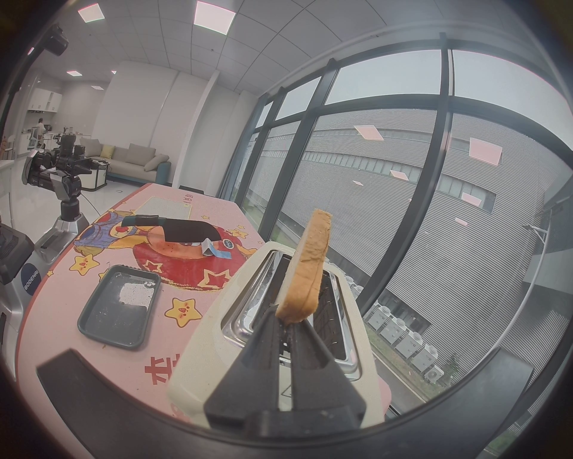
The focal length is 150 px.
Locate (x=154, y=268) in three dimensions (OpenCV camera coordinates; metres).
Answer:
(-0.284, 0.084, 0.267)

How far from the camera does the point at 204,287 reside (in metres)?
0.292

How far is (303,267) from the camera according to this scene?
77mm

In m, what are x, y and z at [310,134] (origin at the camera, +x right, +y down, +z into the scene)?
(0.292, -1.150, 1.701)

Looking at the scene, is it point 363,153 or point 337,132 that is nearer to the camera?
point 363,153

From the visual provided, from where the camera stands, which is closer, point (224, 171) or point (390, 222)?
point (390, 222)

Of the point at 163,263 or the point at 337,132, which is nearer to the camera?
the point at 163,263

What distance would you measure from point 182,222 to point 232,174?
3.377 meters

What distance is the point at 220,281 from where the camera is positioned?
332mm

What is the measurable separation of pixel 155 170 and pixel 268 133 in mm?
2481

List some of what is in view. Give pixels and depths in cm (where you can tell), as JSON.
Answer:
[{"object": "tripod", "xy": [60, 178]}, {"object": "bread", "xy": [306, 268], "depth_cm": 7.6}, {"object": "toaster", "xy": [217, 354], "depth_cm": 6.5}]

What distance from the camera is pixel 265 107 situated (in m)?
3.055

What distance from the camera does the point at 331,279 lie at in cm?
19.7

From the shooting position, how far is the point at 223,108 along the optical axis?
116.97 inches

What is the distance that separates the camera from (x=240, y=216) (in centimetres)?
83.9

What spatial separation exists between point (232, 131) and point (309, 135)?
2.477 meters

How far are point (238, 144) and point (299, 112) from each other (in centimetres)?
195.5

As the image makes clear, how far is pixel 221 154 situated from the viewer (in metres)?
3.332
